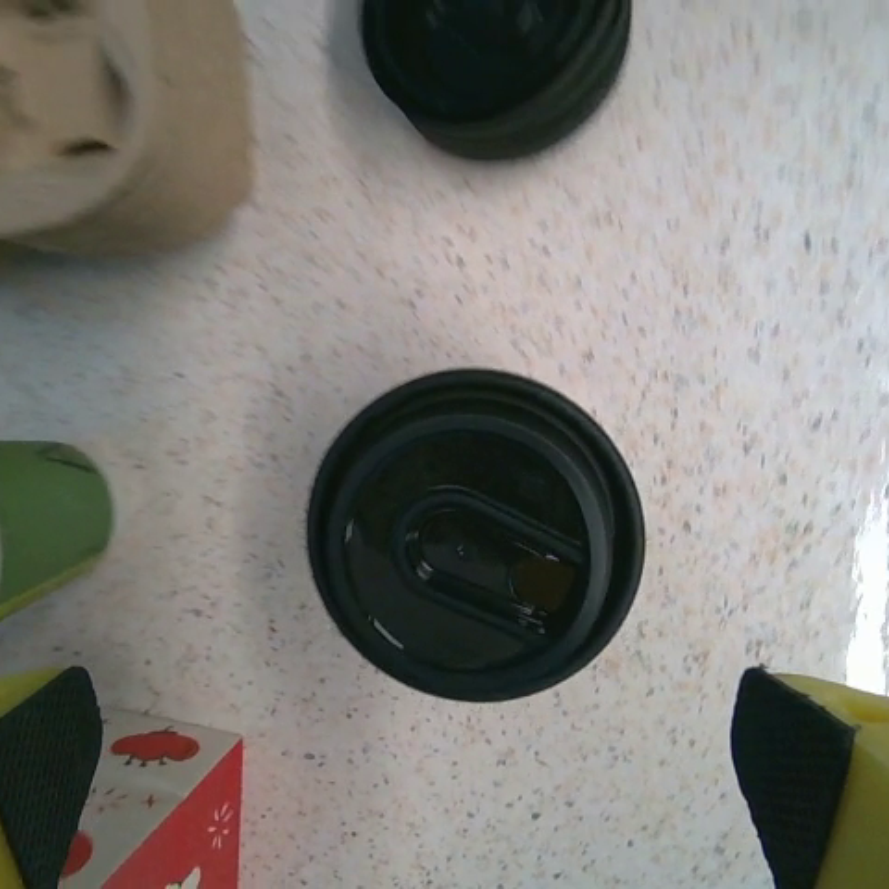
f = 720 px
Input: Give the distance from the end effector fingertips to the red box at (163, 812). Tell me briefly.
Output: Around 23.7cm to the red box at (163, 812).
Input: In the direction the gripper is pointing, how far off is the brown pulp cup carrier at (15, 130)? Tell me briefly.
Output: Roughly 21.2cm.
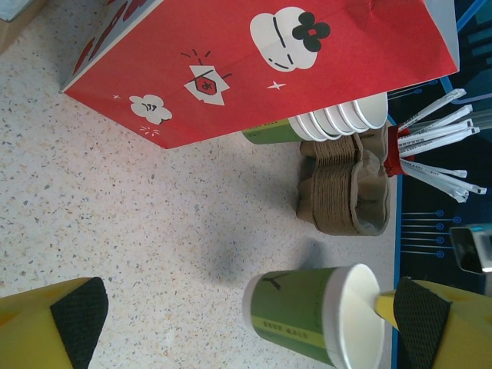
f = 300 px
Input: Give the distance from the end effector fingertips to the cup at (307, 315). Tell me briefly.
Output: Around 16.5cm to the cup at (307, 315).
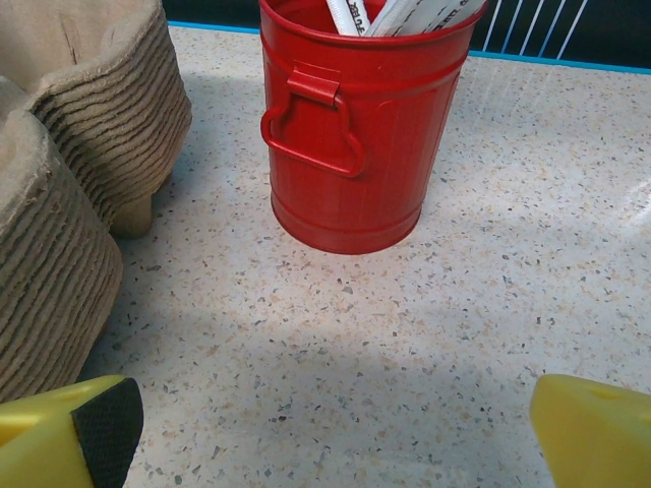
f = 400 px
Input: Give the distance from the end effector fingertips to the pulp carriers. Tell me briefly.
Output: Around 9.8cm to the pulp carriers.
